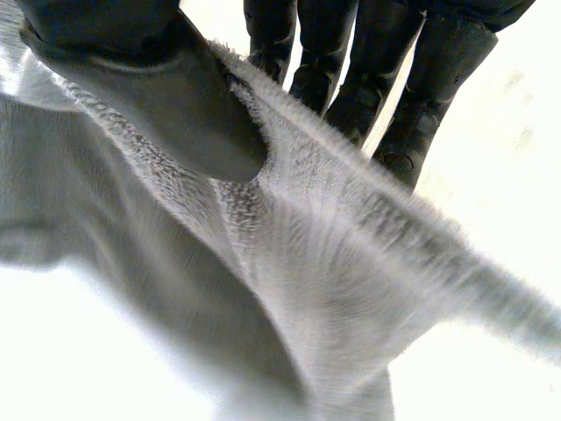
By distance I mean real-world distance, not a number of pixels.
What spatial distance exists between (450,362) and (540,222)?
9.89 inches

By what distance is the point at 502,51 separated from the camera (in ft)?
1.640

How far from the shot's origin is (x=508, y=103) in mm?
498

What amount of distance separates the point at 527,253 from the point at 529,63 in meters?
0.270

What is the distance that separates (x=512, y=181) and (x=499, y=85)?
0.142 m

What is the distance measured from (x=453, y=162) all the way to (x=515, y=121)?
9.8cm

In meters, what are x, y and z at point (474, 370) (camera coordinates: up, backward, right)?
(-0.249, -0.523, 0.302)

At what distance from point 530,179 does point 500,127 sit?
0.085 meters

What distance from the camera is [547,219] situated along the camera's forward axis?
479mm

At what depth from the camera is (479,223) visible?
0.520 metres

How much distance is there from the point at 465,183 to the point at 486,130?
84 mm

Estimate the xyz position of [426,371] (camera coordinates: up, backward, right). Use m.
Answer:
(-0.265, -0.555, 0.241)

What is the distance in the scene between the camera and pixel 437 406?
0.496 m

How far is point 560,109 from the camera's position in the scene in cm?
47.0

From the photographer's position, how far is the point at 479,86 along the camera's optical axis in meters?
0.516

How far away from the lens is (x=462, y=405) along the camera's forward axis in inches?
20.73

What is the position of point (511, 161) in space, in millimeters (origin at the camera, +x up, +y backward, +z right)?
(67, -498, 341)

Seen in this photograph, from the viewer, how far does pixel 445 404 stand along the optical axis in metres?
0.509
